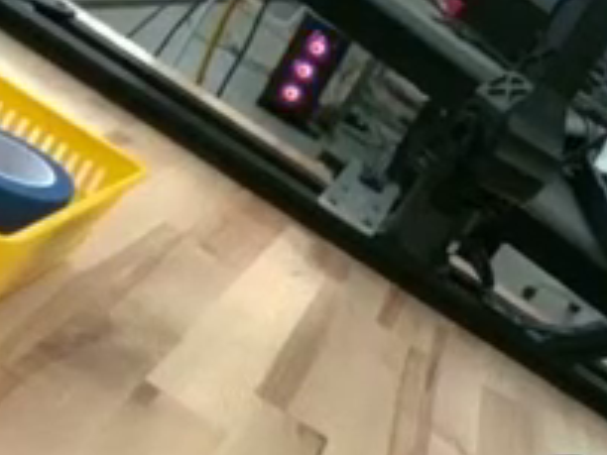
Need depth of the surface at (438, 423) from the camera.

0.658 metres

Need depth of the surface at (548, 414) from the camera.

0.771 metres

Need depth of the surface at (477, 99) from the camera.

0.747 metres

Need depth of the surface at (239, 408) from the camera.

0.546 metres

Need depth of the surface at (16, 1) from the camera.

0.886 metres

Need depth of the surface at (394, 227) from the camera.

0.801 metres

